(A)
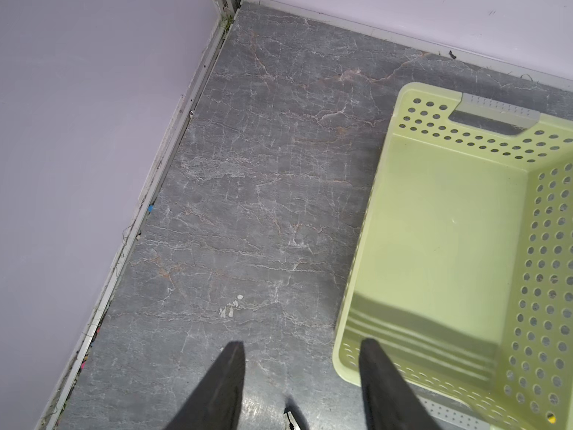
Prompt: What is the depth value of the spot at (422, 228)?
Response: Around 31.9 cm

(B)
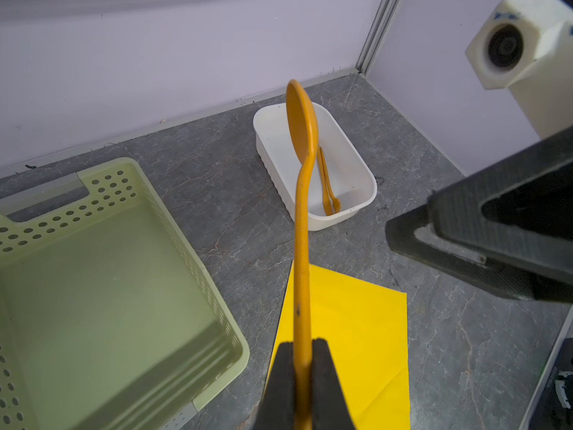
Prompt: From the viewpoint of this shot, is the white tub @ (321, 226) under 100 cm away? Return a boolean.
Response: True

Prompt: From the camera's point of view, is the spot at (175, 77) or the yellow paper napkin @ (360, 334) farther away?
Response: The spot at (175, 77)

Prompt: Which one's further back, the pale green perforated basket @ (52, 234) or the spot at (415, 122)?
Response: The spot at (415, 122)

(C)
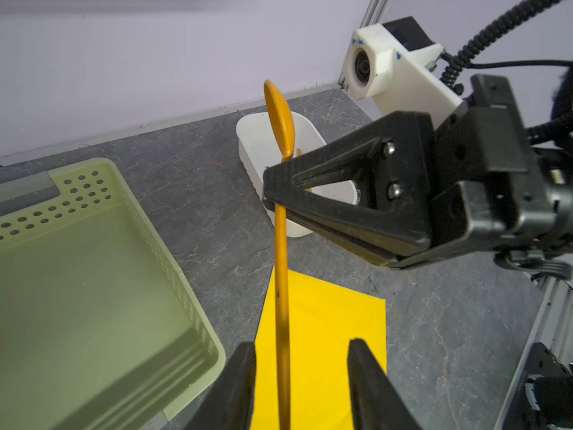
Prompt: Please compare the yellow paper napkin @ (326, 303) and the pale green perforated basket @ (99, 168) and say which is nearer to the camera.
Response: The pale green perforated basket

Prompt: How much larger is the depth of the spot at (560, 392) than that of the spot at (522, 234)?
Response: Around 27.1 cm

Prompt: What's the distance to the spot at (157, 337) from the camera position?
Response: Around 32.1 cm

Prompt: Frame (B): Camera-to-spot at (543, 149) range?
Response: Around 7.9 cm

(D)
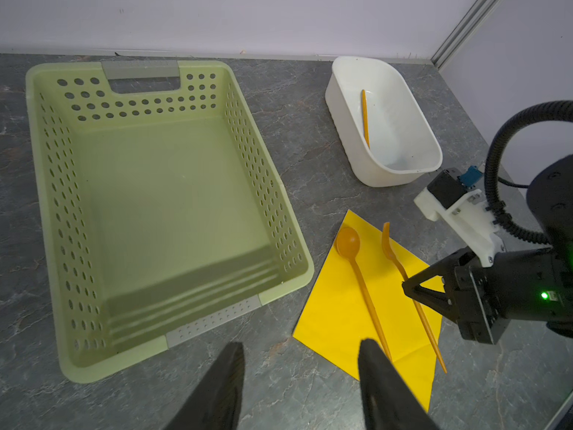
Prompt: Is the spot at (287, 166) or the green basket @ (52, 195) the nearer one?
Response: The green basket @ (52, 195)

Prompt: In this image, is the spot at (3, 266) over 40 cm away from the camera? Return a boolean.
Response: False

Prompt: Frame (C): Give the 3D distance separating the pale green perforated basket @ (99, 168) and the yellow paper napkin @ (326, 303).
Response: Around 36.5 cm

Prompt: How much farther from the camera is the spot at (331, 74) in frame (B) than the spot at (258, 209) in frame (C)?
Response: 25.5 cm

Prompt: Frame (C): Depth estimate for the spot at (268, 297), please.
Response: Around 37.9 cm

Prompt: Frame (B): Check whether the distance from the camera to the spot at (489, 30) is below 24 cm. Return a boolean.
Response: True

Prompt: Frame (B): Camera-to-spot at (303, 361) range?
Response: Around 7.8 cm

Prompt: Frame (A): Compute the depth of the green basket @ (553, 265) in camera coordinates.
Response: Around 25.4 cm

